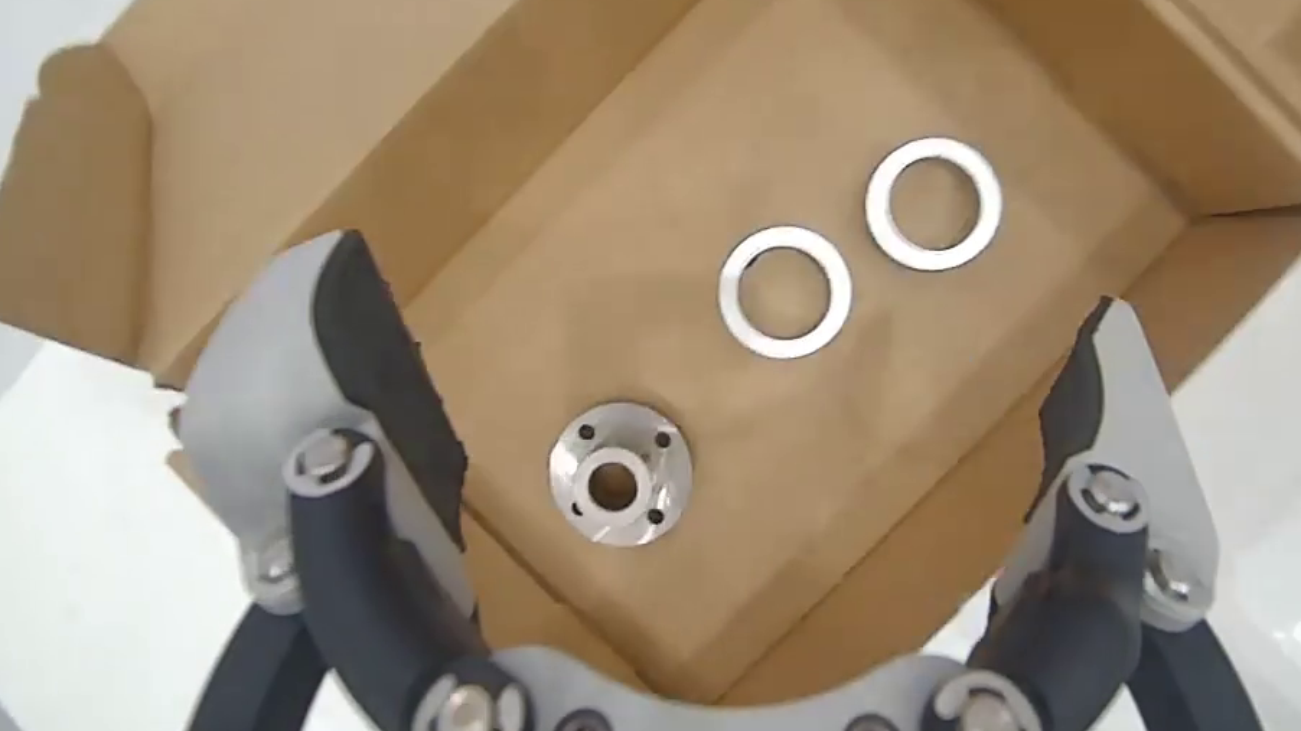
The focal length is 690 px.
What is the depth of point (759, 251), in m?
0.26
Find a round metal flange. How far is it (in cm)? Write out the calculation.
Location: (618, 469)
Edges: (620, 401), (620, 547)
Span in the image = 547 - 401 = 146 px
Physical span ~ 5.6 cm
Depth = focal length * physical span / span in the image = 690 * 5.6 / 146 = 26.5 cm
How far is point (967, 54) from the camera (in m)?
0.27
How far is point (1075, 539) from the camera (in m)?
0.08
